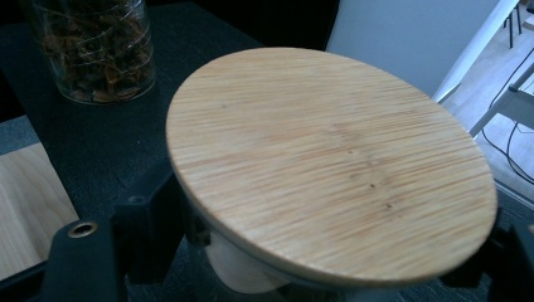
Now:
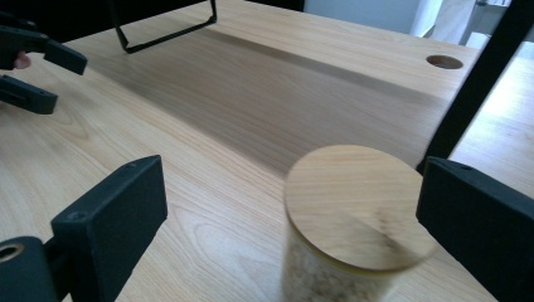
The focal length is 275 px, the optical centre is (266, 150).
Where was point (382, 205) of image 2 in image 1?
moved
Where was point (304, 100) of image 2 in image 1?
out of view
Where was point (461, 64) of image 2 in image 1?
out of view
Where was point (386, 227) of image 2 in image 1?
moved
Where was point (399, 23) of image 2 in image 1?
[423, 85]
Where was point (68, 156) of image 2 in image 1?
out of view
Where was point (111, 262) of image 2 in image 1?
on the gripper
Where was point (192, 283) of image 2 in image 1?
out of view
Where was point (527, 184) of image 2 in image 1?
out of view
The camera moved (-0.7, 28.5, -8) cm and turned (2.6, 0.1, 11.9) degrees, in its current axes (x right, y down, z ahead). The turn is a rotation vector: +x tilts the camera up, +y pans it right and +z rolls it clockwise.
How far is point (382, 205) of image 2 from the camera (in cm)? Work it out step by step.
In image 1: it moved, so can't triangulate
Estimated depth ≈ 11.7 cm
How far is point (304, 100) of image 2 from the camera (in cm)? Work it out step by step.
In image 1: out of view, so can't triangulate
Estimated depth ≈ 33.2 cm
